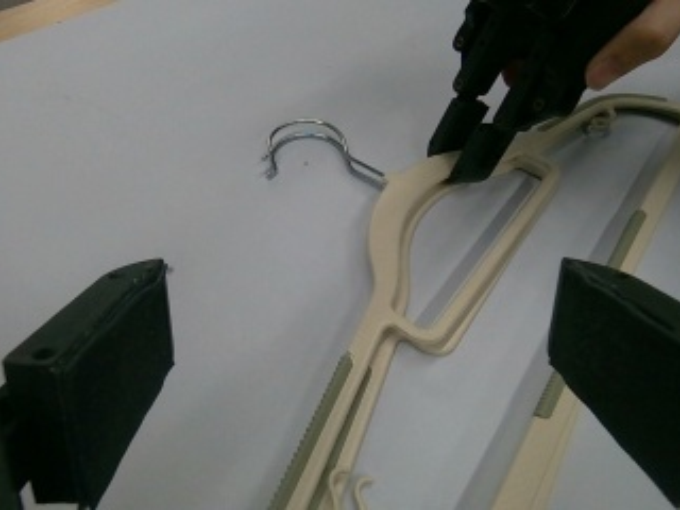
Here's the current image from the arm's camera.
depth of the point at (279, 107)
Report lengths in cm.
31.3 cm

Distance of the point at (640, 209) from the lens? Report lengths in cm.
28.0 cm

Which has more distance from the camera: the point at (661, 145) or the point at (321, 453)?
The point at (661, 145)

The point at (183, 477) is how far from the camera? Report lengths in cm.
16.9 cm

